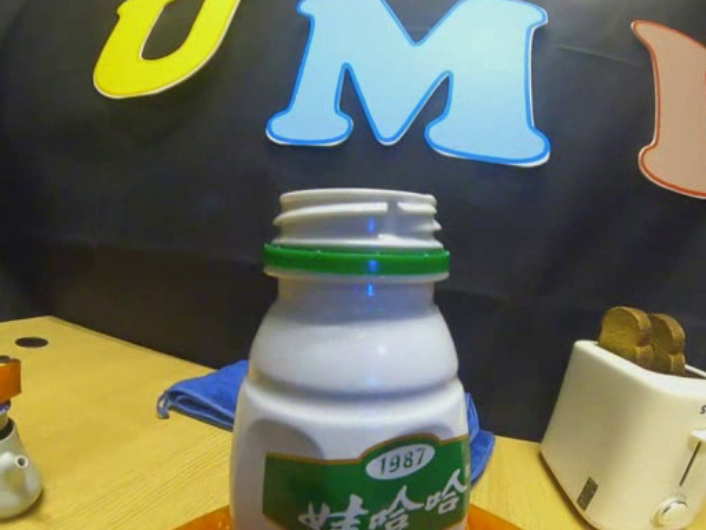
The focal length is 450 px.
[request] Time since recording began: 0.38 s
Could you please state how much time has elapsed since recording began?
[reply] The elapsed time since recording began is 0.38 s.
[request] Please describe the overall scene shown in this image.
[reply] A white bottle with a green label stands in the foreground, with a blue cloth behind it on a light wooden table. A white toaster holding slices of bread is on the right, and part of a small object with a spout is visible on the left. Large yellow, blue and pink letter shapes decorate the dark backdrop.
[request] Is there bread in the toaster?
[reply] Yes, slices of bread are protruding from the top of the toaster.
[request] Hey, which is nearer the camera, the uncapped bottle seen at [351, 456] or the surface at [647, 322]?
[reply] uncapped bottle seen at [351, 456]
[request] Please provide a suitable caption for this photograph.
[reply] An open white bottle stands before a dark backdrop decorated with colourful letters.
